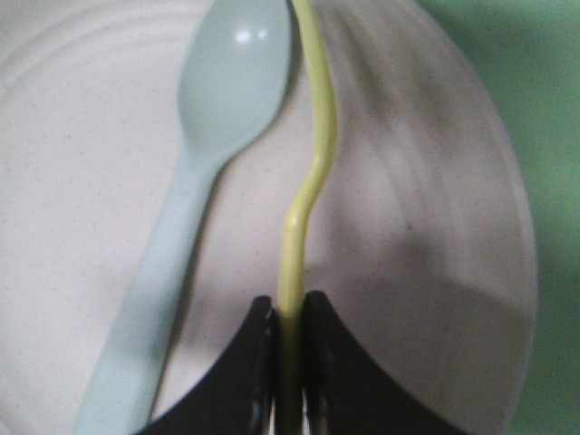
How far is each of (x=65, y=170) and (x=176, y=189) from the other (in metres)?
0.038

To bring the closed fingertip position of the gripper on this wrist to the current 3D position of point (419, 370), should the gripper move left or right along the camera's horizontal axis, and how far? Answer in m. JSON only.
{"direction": "right", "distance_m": 0.036}

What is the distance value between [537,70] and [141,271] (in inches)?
5.22

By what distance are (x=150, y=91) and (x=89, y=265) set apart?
0.191 feet

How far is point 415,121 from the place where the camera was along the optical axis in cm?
13.1

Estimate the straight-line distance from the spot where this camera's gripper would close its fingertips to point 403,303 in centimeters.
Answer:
3.5

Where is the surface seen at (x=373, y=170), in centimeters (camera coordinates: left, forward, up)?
(-2.6, 13.6, 1.1)

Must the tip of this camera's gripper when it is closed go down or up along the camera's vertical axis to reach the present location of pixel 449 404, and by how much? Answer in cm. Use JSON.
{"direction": "down", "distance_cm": 2.6}

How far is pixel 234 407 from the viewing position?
6.7 cm

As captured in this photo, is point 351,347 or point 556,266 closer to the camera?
point 351,347

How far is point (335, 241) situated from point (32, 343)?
0.337 feet

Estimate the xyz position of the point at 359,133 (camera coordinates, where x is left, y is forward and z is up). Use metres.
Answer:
(-0.022, 0.135, 0.022)

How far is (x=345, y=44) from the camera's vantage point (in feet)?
0.438

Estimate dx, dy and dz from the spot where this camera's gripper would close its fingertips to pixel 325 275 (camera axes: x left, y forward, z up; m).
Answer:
(-0.009, 0.020, 0.011)

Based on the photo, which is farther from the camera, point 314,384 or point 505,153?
point 505,153

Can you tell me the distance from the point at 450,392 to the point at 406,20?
4.30 inches

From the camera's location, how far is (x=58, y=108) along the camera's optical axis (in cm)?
14.2

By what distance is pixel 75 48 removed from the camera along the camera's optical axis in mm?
140

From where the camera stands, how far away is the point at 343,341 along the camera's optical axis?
8.8 centimetres

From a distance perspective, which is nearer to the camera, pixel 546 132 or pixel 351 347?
pixel 351 347

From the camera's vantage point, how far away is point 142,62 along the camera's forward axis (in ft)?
0.457

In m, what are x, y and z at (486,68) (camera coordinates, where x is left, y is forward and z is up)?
(-0.059, 0.134, 0.041)

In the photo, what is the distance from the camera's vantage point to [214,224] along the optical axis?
13.8 centimetres

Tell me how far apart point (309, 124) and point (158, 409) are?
0.327ft

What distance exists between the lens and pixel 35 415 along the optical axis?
14.4 cm
